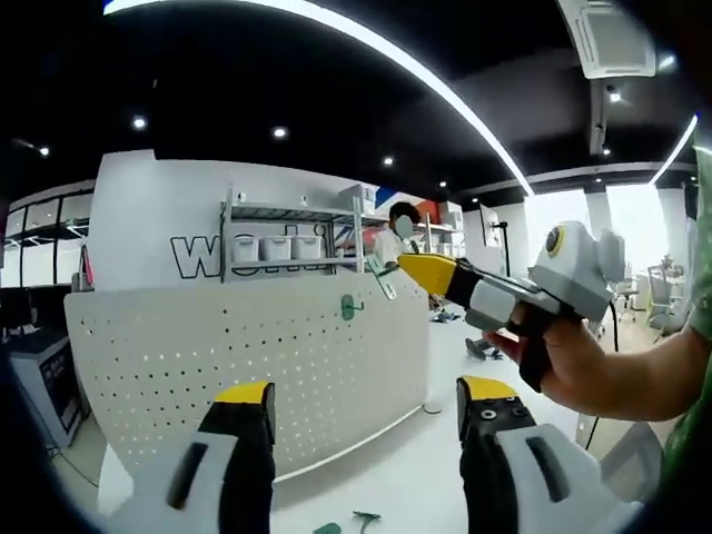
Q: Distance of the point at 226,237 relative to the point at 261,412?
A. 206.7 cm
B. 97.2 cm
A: A. 206.7 cm
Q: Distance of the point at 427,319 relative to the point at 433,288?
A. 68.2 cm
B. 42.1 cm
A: B. 42.1 cm
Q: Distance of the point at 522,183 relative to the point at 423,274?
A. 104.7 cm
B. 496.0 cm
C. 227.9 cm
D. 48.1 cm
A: B. 496.0 cm
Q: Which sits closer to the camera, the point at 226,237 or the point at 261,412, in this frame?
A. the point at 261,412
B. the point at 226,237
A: A. the point at 261,412
